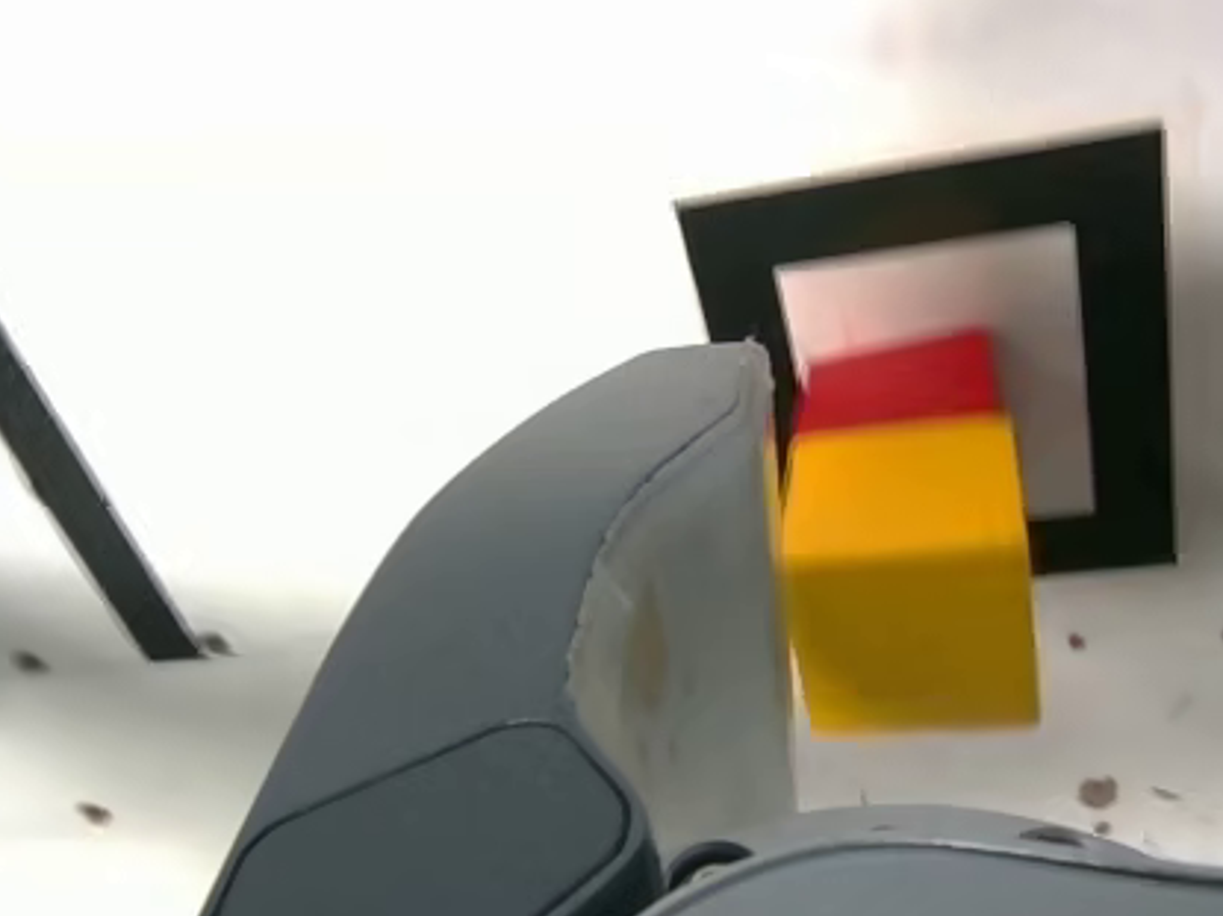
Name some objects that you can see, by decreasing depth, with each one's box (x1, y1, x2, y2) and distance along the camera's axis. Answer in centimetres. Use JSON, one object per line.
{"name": "red block", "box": [796, 330, 1005, 436], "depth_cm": 23.3}
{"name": "yellow block", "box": [784, 415, 1037, 733], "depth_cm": 18.7}

